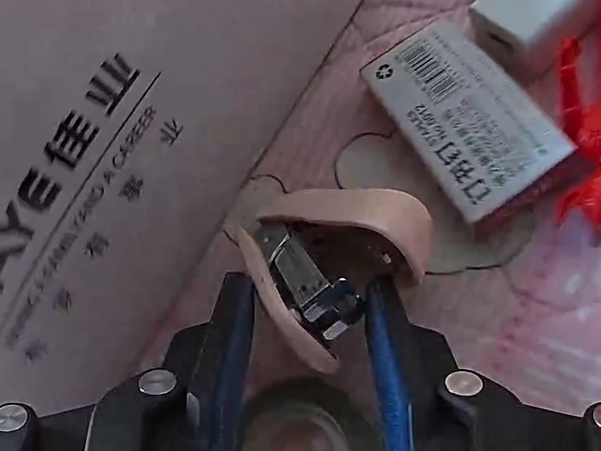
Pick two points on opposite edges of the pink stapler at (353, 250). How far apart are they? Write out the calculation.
Actual size ≈ 4.7 cm
Edge pixels: (266, 311), (421, 204)
Size in pixels = √((421 - 266)² + (311 - 204)²) = 188 px
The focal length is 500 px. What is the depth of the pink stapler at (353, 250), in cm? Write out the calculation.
Depth = focal length × actual size / size in pixels = 500 × 4.7 / 188 = 12.5 cm
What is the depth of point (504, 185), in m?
0.122
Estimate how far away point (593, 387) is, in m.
0.098
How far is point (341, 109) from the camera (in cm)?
17.5
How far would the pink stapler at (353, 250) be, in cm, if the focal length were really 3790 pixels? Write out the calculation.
Depth = focal length × actual size / size in pixels = 3790 × 4.7 / 188 = 94.8 cm
